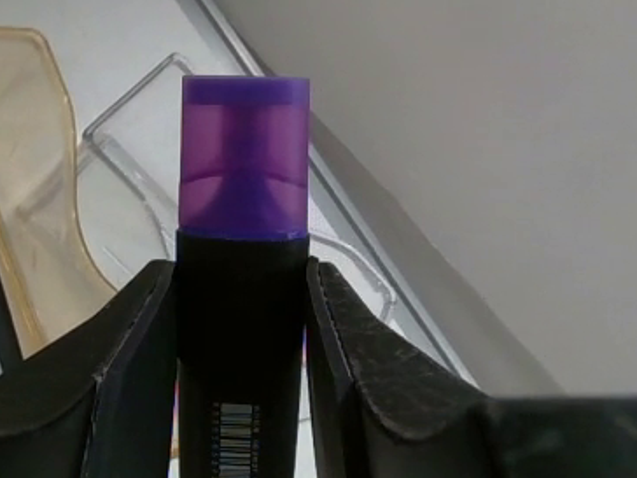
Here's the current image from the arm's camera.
How far is the spot at pixel (x=217, y=461) away from the dark purple marker at pixel (x=245, y=189)?
5.7 cm
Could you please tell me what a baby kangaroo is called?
A joey
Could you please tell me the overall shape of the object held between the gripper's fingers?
Long and narrow, with straight sides
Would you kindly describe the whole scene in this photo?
A black gripper holds an upright, marker-like object with a black body and a translucent purple end. Behind it are clear plastic containers and a tan, see-through one on a pale surface. A plain grey area fills the upper right.
Estimate how far from the lens the spot at pixel (x=0, y=337) is.
23.6 cm
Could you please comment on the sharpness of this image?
Somewhat soft, with limited fine detail
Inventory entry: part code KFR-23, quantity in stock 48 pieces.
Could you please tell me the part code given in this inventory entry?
KFR-23
is the camera less than 2 cm away from the spot at pixel (x=548, y=407)
Answer yes or no.
No
What distance separates the dark purple marker at pixel (x=245, y=189) from the camera?
13.4 cm
